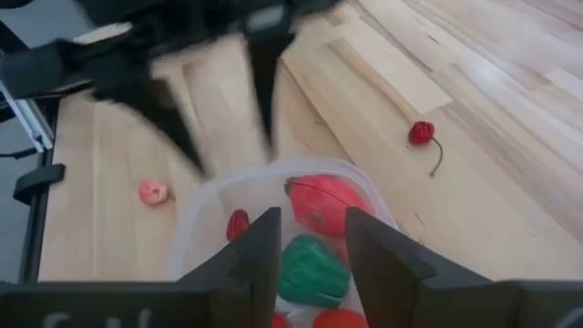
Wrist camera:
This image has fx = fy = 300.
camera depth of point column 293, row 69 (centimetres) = 40
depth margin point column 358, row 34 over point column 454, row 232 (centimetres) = 17
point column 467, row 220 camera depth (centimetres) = 25
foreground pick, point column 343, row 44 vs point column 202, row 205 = point column 202, row 205
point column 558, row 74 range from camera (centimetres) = 31
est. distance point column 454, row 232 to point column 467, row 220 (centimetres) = 2
